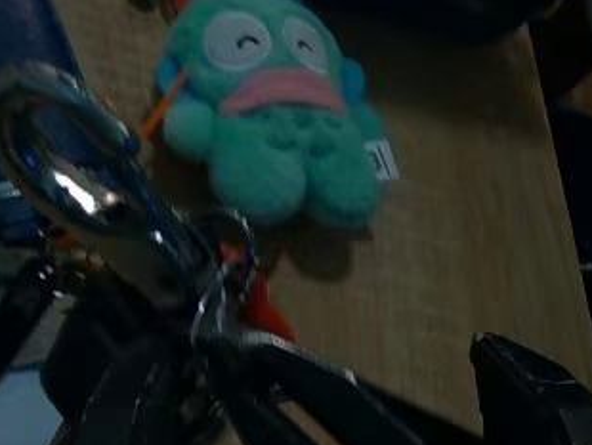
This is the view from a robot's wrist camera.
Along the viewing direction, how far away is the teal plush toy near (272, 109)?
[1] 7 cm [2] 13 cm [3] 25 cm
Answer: 3
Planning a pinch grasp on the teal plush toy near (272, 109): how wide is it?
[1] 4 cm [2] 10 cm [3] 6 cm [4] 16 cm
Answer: 2
